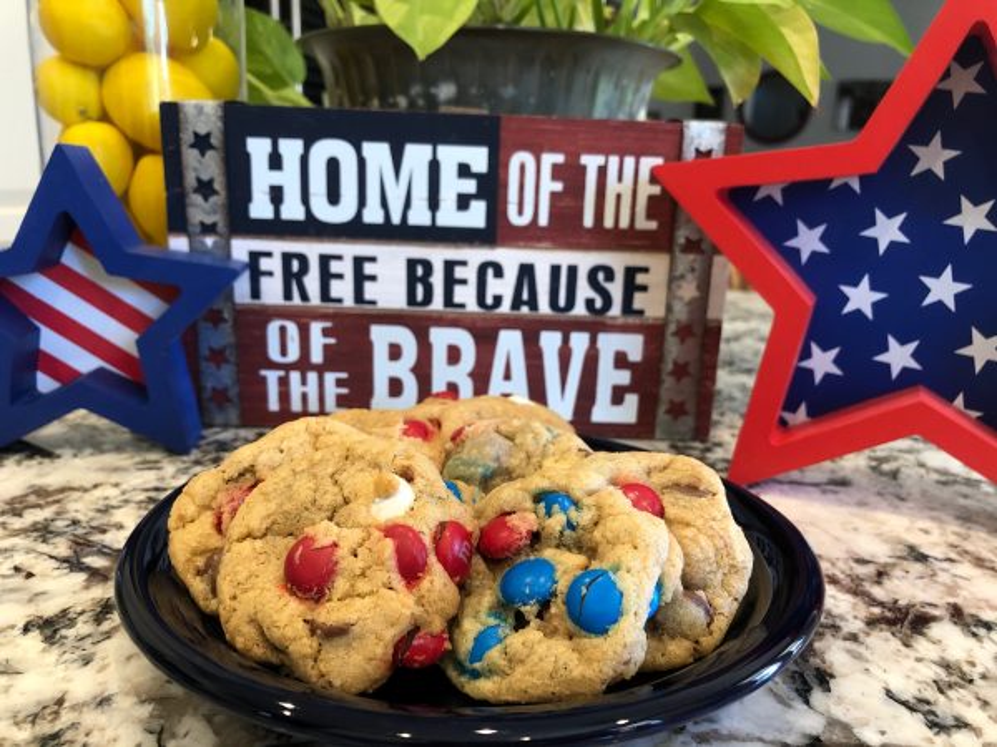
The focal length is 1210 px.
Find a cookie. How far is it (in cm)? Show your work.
Position in the image: (344, 563)
Edge pixels: (248, 656), (437, 473)
Size in the image = √((437 − 248)² + (656 − 473)²) = 263 px
Real size ≈ 6.1 cm
Depth = focal length × real size ÷ size in the image = 1210 × 6.1 ÷ 263 = 28.1 cm
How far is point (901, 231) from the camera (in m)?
0.394
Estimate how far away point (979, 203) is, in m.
0.384
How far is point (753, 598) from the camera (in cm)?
29.8
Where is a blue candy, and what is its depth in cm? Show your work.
Position in the image: (594, 601)
Edge pixels: (594, 568), (597, 634)
Size in the image = √((597 − 594)² + (634 − 568)²) = 66 px
Real size ≈ 1.5 cm
Depth = focal length × real size ÷ size in the image = 1210 × 1.5 ÷ 66 = 27.5 cm
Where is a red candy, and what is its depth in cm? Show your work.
Position in the image: (407, 551)
Edge pixels: (397, 525), (417, 580)
Size in the image = √((417 − 397)² + (580 − 525)²) = 59 px
Real size ≈ 1.3 cm
Depth = focal length × real size ÷ size in the image = 1210 × 1.3 ÷ 59 = 26.7 cm
